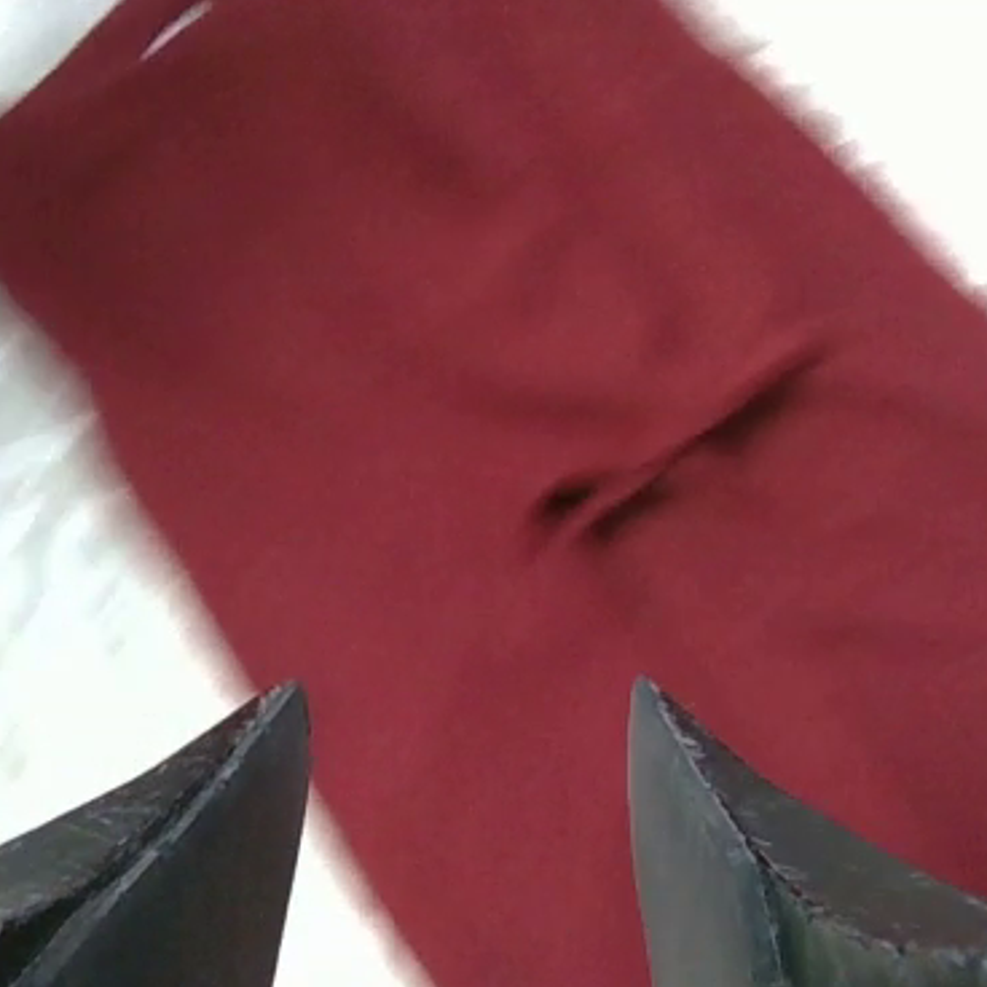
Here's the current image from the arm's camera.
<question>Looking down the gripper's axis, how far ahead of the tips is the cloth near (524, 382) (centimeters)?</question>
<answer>~16.1 cm.</answer>
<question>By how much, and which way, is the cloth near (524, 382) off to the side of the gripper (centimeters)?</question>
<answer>Right 1.1 cm.</answer>
